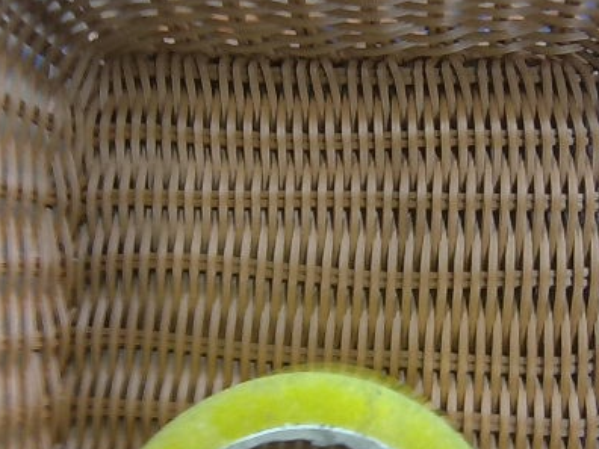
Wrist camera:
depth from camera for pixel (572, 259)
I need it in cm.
The camera is 21.8 cm from pixel (572, 259).
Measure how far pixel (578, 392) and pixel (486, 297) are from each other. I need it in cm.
Around 4.0 cm, point to point.
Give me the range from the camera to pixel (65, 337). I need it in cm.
Estimated at 23.1 cm.
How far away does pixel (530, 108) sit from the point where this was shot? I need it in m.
Roughly 0.227 m from the viewpoint.
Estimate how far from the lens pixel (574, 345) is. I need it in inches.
Approximately 8.5 in.
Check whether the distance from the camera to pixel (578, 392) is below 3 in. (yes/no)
No
